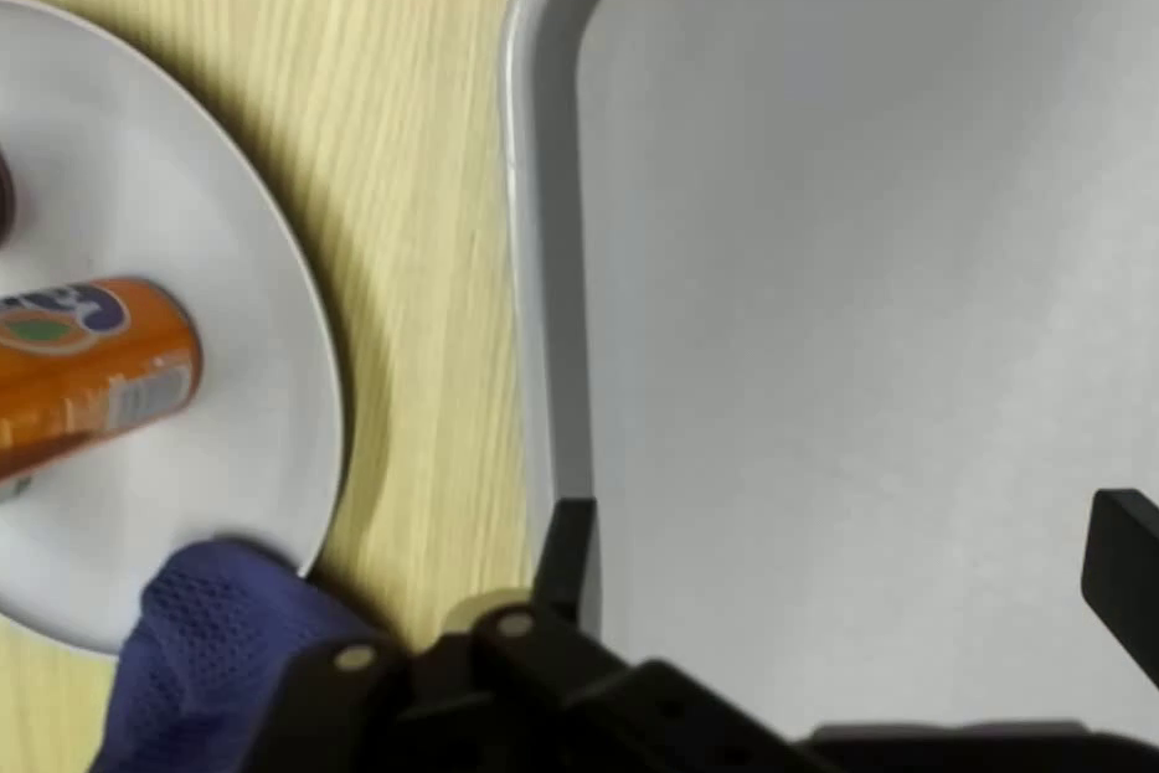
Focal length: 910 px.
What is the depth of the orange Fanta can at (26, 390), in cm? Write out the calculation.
True size ≈ 5.6 cm
Edge pixels: (7, 298), (43, 465)
Apparent size = √((43 - 7)² + (465 - 298)²) = 171 px
Depth = focal length × true size / apparent size = 910 × 5.6 / 171 = 29.8 cm
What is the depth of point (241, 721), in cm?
36.5
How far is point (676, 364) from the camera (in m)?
0.307
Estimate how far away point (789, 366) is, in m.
0.298
